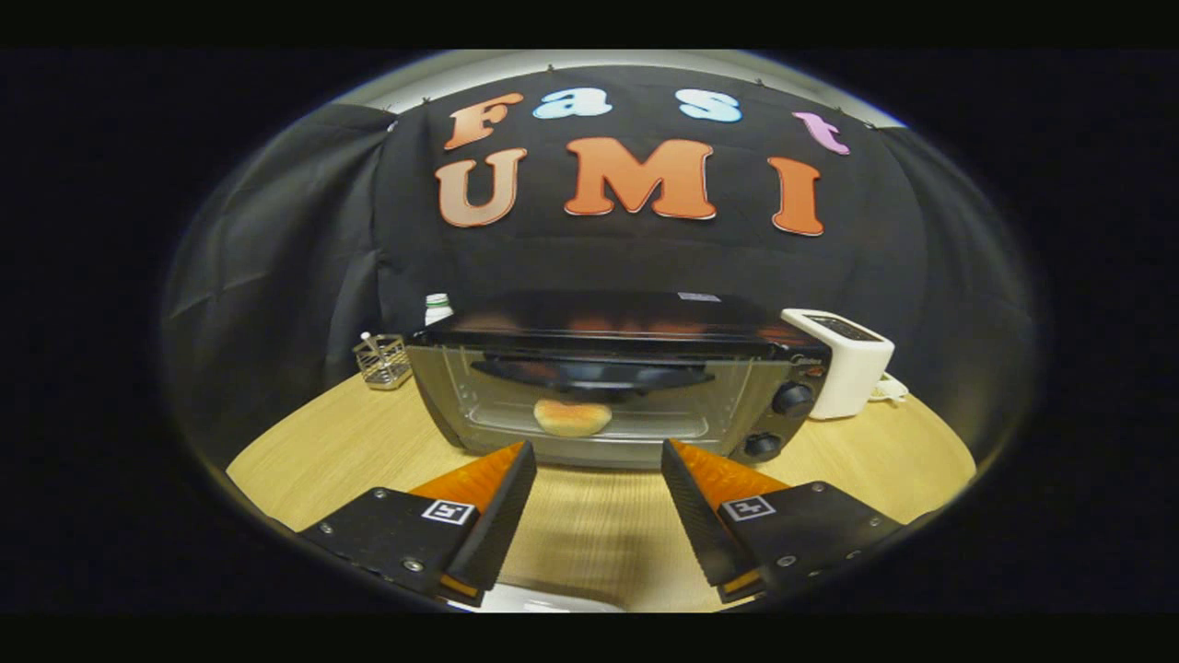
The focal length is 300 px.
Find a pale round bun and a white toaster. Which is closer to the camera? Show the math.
Pale round bun: at (572, 416), depth ≈ 26.5 cm
White toaster: at (846, 368), depth ≈ 29.2 cm
Depths: 26.5 < 29.2
Closer: pale round bun
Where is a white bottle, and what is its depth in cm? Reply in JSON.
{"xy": [438, 308], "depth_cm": 45.3}
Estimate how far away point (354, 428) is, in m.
0.375
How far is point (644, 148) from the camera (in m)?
0.587
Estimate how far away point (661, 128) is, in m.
0.555
